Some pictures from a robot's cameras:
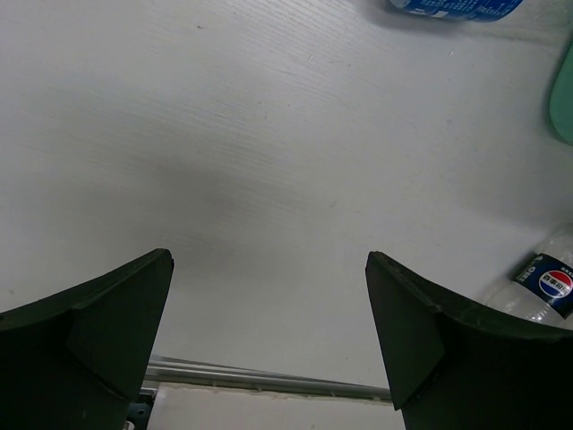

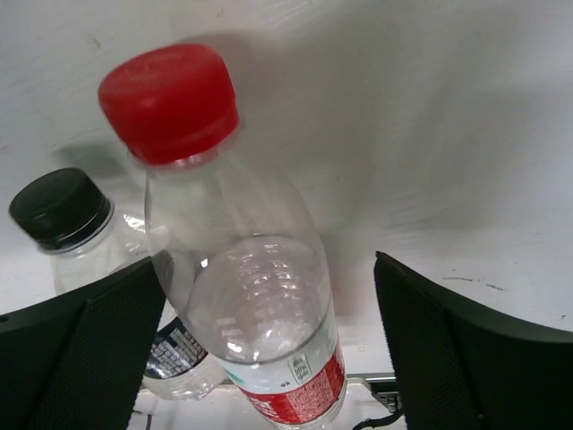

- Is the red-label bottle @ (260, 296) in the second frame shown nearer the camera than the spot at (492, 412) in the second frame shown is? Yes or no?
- No.
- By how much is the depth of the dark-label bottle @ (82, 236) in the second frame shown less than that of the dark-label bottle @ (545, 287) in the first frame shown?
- 218 mm.
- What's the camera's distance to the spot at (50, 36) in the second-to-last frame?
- 223 mm.
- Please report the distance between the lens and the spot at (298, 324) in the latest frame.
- 133 mm.
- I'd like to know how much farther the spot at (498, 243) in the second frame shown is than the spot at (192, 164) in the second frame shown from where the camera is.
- 51 mm.
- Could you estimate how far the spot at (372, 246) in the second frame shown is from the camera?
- 172 mm.
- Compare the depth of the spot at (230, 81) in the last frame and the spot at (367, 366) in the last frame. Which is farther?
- The spot at (367, 366) in the last frame.
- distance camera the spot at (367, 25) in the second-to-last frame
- 253 mm.
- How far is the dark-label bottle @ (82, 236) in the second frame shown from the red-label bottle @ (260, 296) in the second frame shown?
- 71 mm.
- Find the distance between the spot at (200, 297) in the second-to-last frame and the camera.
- 327 mm.
